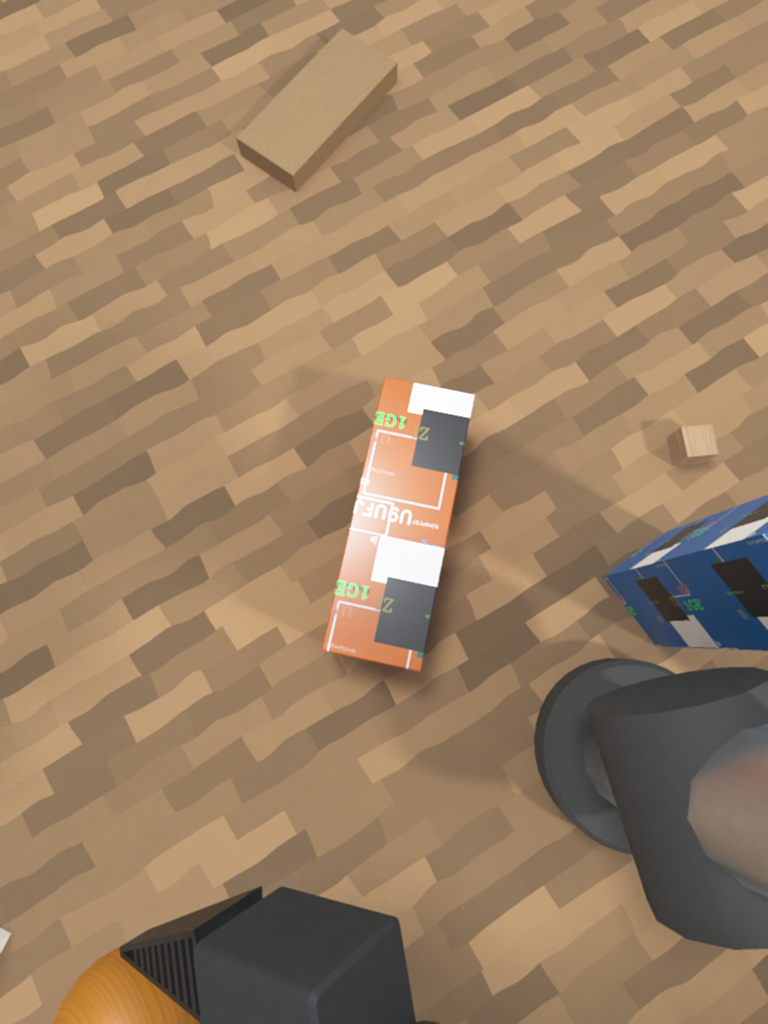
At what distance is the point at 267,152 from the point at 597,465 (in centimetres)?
42.5

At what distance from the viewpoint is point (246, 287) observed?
542 millimetres

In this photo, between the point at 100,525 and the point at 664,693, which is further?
the point at 100,525

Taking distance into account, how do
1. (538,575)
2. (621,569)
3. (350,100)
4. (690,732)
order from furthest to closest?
1. (350,100)
2. (538,575)
3. (621,569)
4. (690,732)

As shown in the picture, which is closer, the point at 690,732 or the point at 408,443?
the point at 690,732

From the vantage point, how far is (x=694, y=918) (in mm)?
292

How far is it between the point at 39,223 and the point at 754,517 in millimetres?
653

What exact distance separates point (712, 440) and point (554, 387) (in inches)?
5.41

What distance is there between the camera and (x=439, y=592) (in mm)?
482

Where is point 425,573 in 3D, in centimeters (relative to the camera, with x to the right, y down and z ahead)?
(2.9, 4.3, 40.6)

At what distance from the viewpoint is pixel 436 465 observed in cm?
42.3

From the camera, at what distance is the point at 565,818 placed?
0.446m

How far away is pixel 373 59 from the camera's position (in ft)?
1.866

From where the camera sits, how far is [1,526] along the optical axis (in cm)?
49.4

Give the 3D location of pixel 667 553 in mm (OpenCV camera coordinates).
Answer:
(193, 28, 393)

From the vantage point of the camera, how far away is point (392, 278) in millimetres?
544

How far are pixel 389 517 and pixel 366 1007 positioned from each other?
0.286 meters

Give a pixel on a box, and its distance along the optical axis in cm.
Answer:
(399, 525), 41.3 cm
